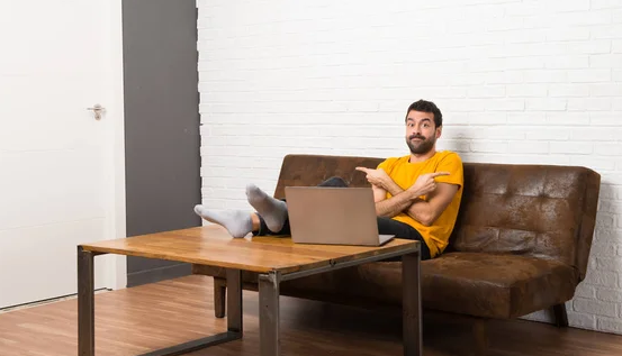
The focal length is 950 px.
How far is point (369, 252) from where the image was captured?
3282 mm

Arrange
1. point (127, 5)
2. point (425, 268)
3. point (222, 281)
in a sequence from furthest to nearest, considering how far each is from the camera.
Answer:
point (127, 5)
point (222, 281)
point (425, 268)

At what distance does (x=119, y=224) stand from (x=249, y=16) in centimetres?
146

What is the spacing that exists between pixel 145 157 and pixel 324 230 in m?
2.55

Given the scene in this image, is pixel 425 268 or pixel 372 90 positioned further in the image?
pixel 372 90

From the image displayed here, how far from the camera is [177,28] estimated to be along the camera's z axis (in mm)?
5866

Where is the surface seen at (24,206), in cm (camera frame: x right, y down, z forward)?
(-154, 15, 510)

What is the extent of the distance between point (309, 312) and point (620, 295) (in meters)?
1.51

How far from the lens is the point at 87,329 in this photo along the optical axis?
11.7ft

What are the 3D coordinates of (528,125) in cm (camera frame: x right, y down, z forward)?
(105, -26, 460)

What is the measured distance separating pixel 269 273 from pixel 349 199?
0.51m

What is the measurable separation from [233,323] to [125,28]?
6.82 ft

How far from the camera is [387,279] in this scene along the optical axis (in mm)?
4018

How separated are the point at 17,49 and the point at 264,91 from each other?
1427 mm

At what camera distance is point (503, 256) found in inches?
166

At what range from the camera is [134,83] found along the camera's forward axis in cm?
560

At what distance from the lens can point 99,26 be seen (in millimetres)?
5508

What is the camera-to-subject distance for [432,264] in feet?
13.1

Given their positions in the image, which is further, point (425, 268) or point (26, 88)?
point (26, 88)

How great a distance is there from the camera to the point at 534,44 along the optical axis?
14.9 ft

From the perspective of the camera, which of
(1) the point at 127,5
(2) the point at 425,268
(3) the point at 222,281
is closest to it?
(2) the point at 425,268

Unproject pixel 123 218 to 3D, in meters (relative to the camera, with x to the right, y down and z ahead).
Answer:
(-1.10, 0.24, 5.58)
